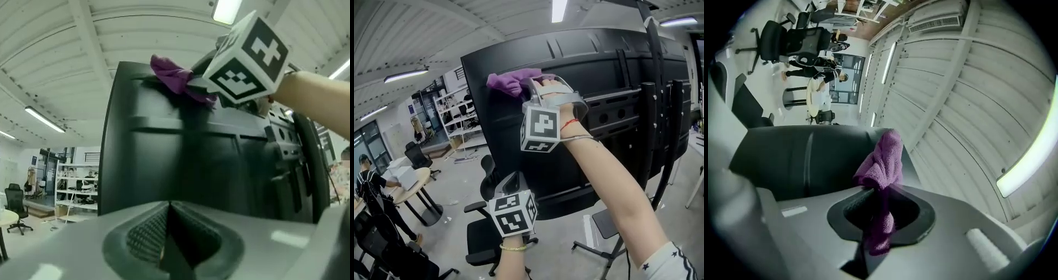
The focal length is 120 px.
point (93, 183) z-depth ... 285.8 cm
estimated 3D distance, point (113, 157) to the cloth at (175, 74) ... 21.2 cm
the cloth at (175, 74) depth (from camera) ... 23.8 cm
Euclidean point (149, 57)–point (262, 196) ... 178.6 cm
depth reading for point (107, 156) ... 16.7 cm
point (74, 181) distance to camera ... 273.4 cm
